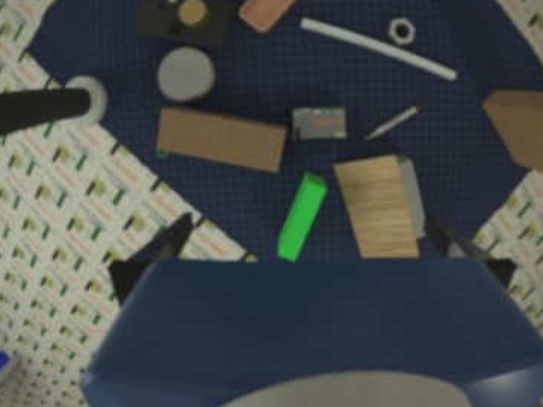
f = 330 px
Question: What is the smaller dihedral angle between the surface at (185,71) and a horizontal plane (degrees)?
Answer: roughly 0°

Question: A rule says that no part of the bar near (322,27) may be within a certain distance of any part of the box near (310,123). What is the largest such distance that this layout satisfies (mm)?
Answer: roughly 103 mm

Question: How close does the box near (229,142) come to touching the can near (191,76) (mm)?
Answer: roughly 10 mm

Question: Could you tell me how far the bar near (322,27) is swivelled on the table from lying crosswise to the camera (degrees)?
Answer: roughly 15°

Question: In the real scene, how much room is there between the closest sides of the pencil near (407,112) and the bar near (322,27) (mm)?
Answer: roughly 58 mm

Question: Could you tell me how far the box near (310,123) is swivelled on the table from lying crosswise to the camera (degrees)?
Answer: roughly 4°

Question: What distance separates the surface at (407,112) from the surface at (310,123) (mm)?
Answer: roughly 160 mm

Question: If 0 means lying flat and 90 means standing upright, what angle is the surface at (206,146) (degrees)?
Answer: roughly 0°

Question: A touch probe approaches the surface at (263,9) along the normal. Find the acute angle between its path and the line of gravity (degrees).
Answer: roughly 0°

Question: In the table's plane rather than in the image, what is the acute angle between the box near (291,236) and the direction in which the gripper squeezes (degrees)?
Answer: roughly 69°

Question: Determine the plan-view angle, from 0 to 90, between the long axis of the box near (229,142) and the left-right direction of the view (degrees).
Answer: roughly 11°

